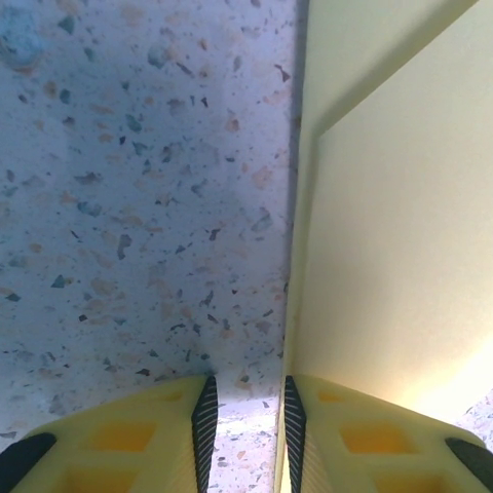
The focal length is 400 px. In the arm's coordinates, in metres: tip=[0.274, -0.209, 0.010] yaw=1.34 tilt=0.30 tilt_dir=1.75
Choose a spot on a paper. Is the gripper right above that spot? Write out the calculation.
Paper: at (429, 227)
Where the gripper would land: (247, 387)
Offset right in the image ≈ 0.042 m
Offset up in the image ≈ 0.037 m
Image right, in the arm's axes = (cos(yaw), sin(yaw)) = (cos(1.34), sin(1.34)) = (0.229, 0.973)
Image up, in the arm's axes = (-sin(yaw), cos(yaw)) = (-0.973, 0.229)
Move = offset right × image right + offset up × image up = 0.042 × (0.229, 0.973) + 0.037 × (-0.973, 0.229) = (-0.026, 0.049) m
Target = tip + move = (0.274, -0.209) + (-0.026, 0.049) = (0.248, -0.160) m
Distance to move = √((-0.026)² + 0.049²) = 0.055 m
Lined up (within 0.02 m)? 0.055 ≥ 0.02, so no
